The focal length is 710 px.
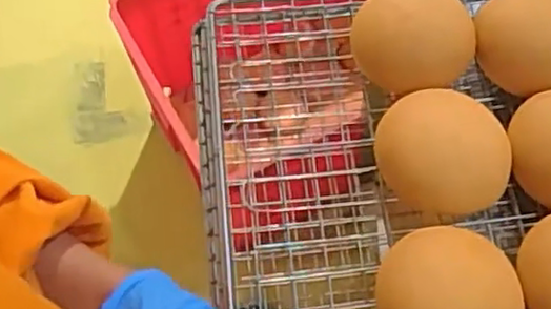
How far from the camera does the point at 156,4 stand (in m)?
1.295

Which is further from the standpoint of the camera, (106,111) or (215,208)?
(106,111)

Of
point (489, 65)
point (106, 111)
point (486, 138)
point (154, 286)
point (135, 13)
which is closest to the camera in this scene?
point (154, 286)

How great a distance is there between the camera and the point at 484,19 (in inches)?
22.59

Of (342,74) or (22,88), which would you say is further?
(22,88)

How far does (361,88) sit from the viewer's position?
0.592 metres

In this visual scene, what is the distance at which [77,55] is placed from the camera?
64.69 inches

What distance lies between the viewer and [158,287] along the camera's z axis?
36.3cm

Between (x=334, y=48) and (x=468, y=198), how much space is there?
17.1cm

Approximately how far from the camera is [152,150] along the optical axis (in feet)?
5.217

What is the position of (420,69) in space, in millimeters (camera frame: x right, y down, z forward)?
(119, -70, 577)

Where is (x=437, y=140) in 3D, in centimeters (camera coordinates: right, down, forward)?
(12.2, -1.1, 52.9)

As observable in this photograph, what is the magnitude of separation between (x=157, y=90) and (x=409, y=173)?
755 mm

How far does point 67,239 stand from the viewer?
1.285ft

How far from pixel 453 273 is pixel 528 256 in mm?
72

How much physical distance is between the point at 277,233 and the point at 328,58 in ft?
0.517

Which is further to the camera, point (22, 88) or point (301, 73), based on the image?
point (22, 88)

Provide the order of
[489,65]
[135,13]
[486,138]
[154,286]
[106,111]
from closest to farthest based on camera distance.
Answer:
[154,286] < [486,138] < [489,65] < [135,13] < [106,111]

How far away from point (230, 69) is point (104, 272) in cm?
26.2

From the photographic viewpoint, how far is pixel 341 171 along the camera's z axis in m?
0.563

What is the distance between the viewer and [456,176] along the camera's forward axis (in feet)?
1.729

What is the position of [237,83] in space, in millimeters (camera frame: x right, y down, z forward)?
(-32, -59, 595)

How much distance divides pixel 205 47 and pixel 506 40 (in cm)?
24.9
